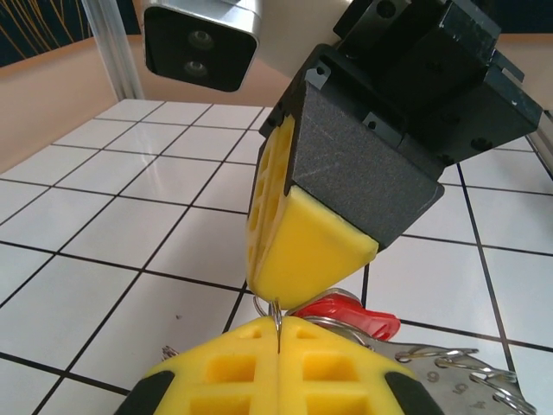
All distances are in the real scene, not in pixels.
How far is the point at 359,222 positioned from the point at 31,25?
0.66 metres

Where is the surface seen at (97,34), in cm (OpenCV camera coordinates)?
(-33.7, -33.3, 64.2)

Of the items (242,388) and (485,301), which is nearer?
(242,388)

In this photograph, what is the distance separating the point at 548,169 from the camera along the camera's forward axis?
0.41 metres

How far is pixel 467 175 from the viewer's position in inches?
16.18

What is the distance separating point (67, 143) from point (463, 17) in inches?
22.96

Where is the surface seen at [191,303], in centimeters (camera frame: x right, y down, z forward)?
(-7.0, 7.9, 28.5)

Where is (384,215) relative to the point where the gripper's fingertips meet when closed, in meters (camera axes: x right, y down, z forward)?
(0.032, -0.032, 0.011)

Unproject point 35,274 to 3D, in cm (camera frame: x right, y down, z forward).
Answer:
(-22.7, 6.2, 32.1)

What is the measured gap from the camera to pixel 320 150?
0.336 ft

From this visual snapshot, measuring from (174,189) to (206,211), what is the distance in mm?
64

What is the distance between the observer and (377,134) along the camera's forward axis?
110 mm

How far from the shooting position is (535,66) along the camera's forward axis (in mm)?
512

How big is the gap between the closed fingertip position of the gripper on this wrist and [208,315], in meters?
0.20

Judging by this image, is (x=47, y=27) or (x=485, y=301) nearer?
(x=485, y=301)

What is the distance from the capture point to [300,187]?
9.9cm

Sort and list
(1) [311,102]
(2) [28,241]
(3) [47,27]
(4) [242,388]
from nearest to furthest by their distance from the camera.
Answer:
(4) [242,388], (1) [311,102], (2) [28,241], (3) [47,27]

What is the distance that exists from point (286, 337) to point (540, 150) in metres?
0.52

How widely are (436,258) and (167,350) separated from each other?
0.795ft

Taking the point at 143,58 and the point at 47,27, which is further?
the point at 143,58

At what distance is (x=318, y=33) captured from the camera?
13.1 cm

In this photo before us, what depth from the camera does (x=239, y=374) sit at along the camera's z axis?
0.07 m

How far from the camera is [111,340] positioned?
0.26 m

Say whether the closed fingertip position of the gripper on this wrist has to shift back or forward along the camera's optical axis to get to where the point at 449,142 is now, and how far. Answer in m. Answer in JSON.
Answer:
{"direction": "forward", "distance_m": 0.026}

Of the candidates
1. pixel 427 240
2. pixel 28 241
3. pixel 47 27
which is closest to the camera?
pixel 427 240

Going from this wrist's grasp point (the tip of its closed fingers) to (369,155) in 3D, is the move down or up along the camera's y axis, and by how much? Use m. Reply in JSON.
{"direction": "up", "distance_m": 0.051}
